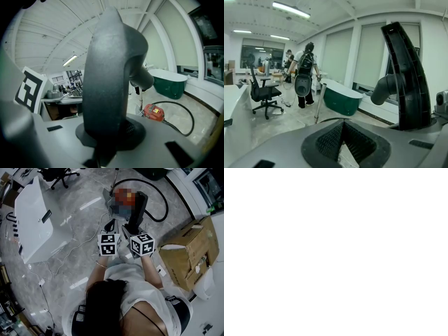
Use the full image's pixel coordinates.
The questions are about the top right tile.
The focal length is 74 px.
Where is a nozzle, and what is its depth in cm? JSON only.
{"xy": [408, 77], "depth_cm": 10.0}
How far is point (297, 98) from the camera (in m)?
1.999
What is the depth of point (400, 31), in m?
0.116
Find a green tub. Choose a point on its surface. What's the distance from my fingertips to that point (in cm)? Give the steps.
Where the fingertips would meet: at (348, 117), depth ≈ 11.0 cm
Green tub: at (341, 99), depth ≈ 159.3 cm
Ahead = object depth - fingertip depth = 159.3 - 11.0 = 148.3 cm
Right of the fingertips ≈ -2.6 cm
Down from the fingertips ≈ 30.2 cm
Total distance = √(ahead² + right² + down²) = √(148.3² + (-2.6)² + 30.2²) = 151.4 cm
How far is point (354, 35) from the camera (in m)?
2.003
